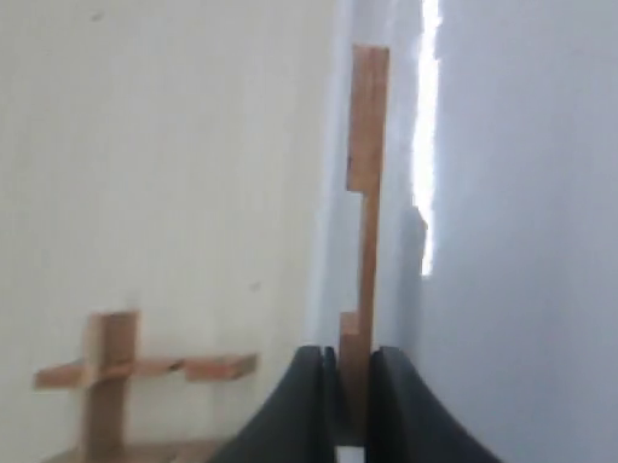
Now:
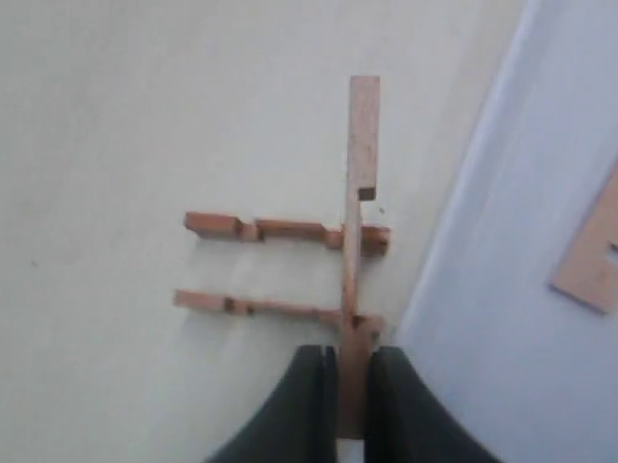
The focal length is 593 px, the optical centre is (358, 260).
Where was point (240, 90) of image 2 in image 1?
[82, 219]
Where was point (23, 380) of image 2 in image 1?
out of view
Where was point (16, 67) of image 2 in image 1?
out of view
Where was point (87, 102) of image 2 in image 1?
out of view
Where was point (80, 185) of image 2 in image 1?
out of view
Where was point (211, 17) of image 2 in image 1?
[34, 154]
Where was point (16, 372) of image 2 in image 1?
out of view
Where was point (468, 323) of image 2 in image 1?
hidden
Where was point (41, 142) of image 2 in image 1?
out of view
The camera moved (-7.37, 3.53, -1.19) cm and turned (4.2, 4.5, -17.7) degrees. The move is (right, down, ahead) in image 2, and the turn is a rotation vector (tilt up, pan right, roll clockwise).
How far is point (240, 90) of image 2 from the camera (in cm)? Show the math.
Same point in image 1: (82, 219)
Lens distortion: small
Without the rotation = (82, 219) rotated by (-4.2, -4.5, 17.7) degrees = (46, 169)
Disparity in x = 46 - 240 = -194 px
Pixels from centre = 46 - 358 = -312 px
Depth = (focal length · move right - pixels from centre · move ahead) / disparity = (593 · (-7.37) - (-312) · (-1.19)) / (-194) = (-4370.41 - 371.28) / (-194) = -4741.69 / (-194) = 24.4 cm
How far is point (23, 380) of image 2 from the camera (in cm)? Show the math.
Same point in image 1: out of view, so can't triangulate
Estimated depth ≈ 23.2 cm
